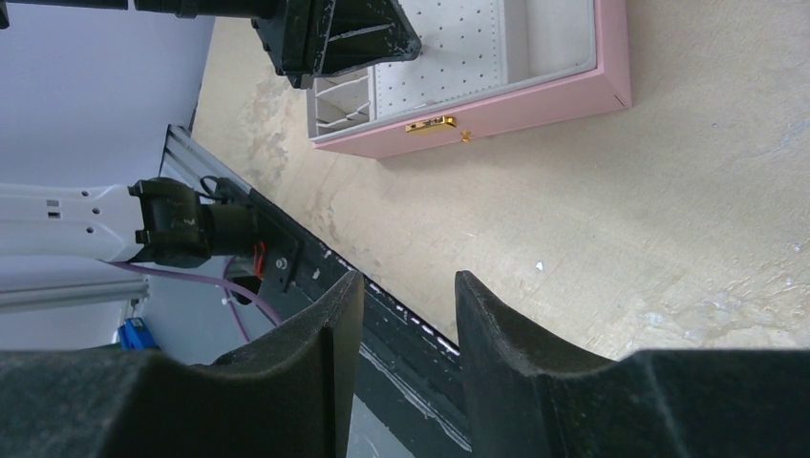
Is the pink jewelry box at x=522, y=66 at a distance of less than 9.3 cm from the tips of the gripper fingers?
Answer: no
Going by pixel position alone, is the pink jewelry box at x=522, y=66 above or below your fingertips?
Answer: above
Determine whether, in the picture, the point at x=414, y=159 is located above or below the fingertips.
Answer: above
